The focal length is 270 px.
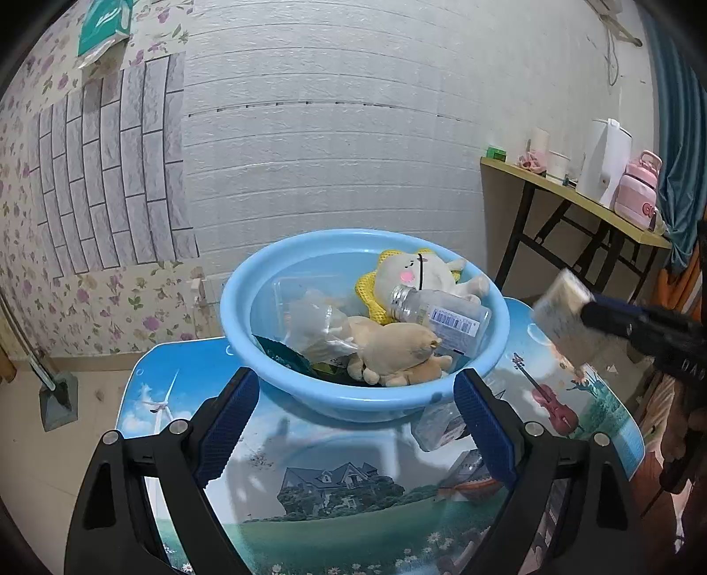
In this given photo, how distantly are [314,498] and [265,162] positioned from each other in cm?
69.2

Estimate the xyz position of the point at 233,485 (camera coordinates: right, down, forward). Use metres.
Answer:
(-0.097, 0.150, 0.160)

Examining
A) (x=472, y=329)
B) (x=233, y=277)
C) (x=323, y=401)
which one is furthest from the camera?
(x=233, y=277)

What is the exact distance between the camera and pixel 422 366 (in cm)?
16.6

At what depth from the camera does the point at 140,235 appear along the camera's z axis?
0.586 m

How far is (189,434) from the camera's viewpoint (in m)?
0.064

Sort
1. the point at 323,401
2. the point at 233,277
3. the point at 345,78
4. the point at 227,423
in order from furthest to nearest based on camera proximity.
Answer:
the point at 345,78, the point at 233,277, the point at 323,401, the point at 227,423

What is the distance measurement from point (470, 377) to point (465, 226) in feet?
3.008

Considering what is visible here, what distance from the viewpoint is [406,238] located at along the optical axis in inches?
12.96

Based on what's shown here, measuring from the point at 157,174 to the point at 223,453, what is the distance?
0.748 metres

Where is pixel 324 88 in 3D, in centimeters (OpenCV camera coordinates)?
(-7.6, -51.9, 53.1)

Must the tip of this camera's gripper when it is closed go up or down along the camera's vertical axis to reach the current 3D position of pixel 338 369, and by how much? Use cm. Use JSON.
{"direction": "down", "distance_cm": 2.2}

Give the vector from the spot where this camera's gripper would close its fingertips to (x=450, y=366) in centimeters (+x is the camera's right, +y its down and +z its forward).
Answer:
(6.5, 1.3, 4.3)

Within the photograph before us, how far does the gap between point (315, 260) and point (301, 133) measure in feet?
1.518

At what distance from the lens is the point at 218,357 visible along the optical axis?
0.275 m

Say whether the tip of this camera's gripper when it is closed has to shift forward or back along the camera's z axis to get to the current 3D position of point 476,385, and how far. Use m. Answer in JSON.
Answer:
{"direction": "back", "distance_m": 0.038}

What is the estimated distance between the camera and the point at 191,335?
830mm

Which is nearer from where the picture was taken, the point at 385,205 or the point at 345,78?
the point at 345,78

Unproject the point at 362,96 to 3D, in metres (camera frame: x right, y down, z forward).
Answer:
(0.018, -0.517, 0.566)

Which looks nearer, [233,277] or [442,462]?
[442,462]

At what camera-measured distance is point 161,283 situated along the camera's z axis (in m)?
0.692

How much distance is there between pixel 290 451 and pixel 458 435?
0.143 metres

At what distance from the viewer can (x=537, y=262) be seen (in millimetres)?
1149

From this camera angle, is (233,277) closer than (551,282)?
Yes

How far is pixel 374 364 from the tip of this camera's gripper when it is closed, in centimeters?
5.4

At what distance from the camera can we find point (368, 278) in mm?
283

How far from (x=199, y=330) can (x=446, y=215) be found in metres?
0.930
